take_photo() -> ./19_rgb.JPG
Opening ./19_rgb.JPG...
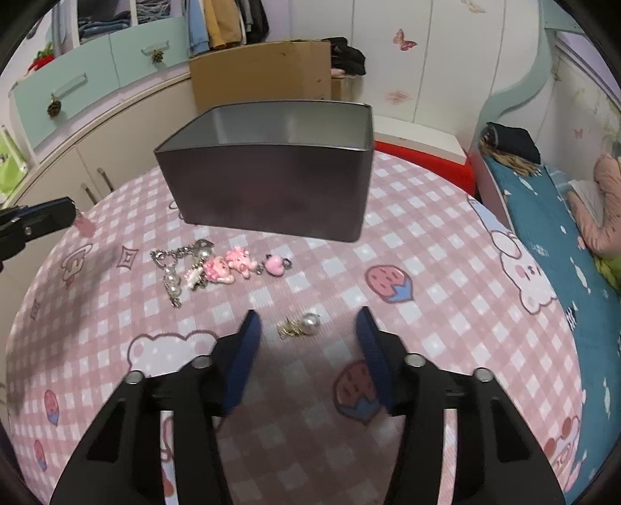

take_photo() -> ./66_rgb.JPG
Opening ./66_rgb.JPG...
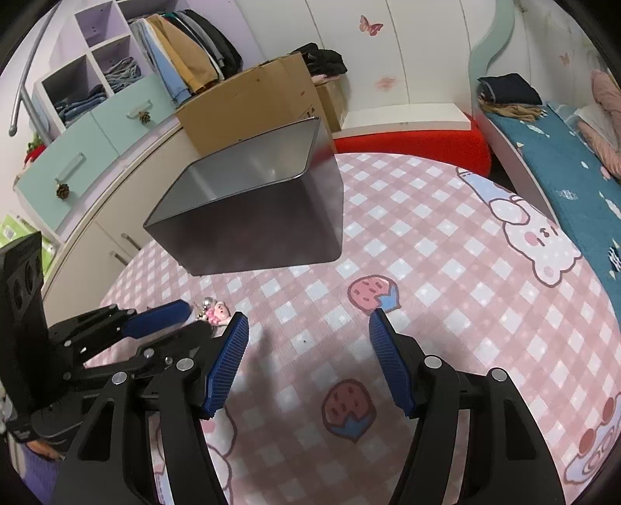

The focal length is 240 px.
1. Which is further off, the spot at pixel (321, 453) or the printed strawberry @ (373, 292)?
It would be the printed strawberry @ (373, 292).
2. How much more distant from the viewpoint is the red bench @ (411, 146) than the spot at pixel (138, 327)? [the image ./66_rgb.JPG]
The red bench @ (411, 146) is 80.5 cm farther back.
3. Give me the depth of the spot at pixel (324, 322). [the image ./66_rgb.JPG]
Somewhere near 13.7 cm.
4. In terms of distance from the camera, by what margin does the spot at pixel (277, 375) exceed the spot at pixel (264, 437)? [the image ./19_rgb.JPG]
The gap is 2.0 cm.
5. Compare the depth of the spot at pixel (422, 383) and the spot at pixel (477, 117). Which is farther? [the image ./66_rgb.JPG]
Looks like the spot at pixel (477, 117).
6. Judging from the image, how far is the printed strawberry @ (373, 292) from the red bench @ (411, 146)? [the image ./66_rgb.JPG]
It's about 107.3 cm.
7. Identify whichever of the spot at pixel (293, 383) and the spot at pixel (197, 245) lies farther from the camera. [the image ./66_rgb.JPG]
The spot at pixel (197, 245) sits farther back.
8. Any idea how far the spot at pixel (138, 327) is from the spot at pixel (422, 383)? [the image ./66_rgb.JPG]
~18.1 cm
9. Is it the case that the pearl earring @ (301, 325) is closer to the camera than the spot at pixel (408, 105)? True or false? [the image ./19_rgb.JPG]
True
